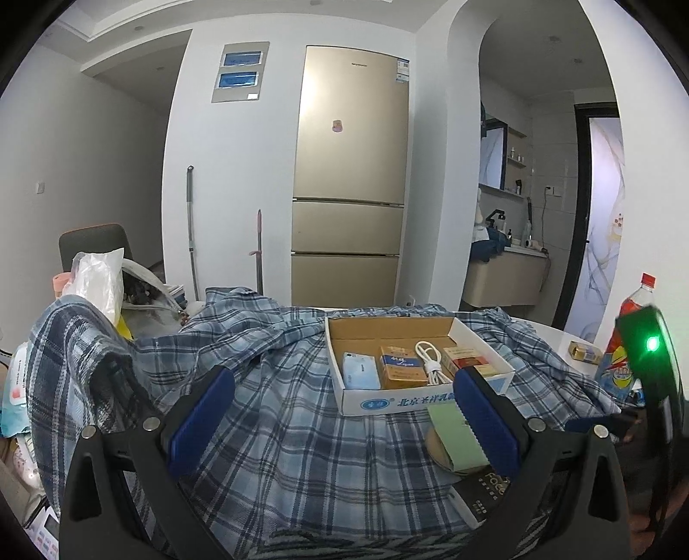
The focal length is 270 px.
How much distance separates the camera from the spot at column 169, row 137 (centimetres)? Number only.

127

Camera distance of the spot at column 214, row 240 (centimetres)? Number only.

157

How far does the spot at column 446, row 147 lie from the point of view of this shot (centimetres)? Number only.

122

